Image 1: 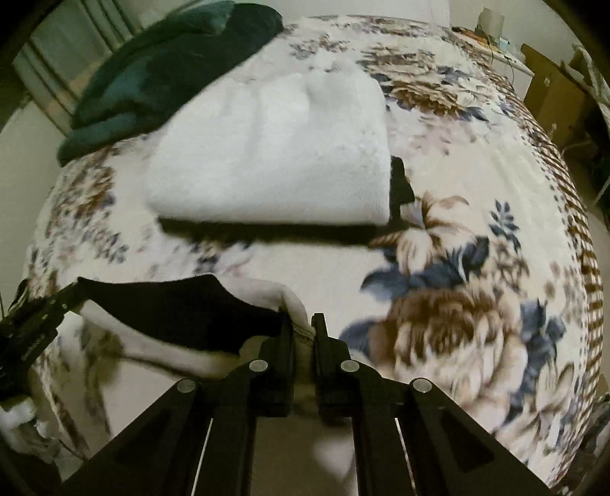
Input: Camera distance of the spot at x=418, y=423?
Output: About 51mm from the camera.
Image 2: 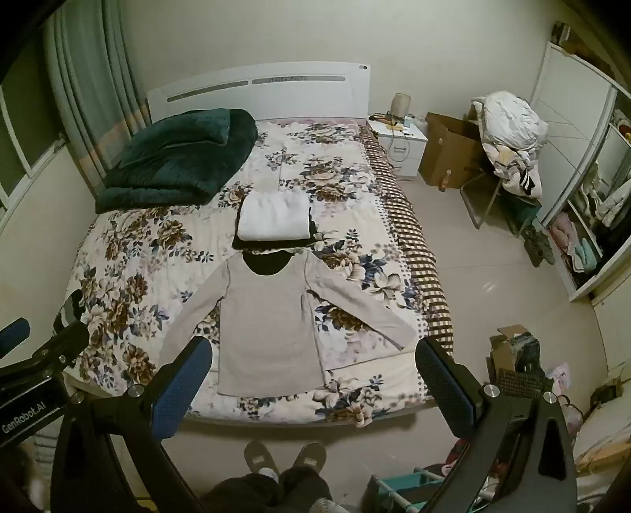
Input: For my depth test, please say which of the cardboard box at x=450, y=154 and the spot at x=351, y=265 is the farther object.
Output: The cardboard box at x=450, y=154 is deeper.
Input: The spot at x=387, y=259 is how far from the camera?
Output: Depth: 864mm.
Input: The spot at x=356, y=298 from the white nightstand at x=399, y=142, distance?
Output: Around 1424mm.
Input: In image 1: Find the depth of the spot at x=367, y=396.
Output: The depth is 61mm.
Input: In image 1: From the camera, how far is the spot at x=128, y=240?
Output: 301mm, roughly.
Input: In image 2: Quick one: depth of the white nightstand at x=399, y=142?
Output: It's roughly 1583mm from the lens.
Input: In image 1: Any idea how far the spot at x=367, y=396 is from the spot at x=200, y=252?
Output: Best guess: 249mm.
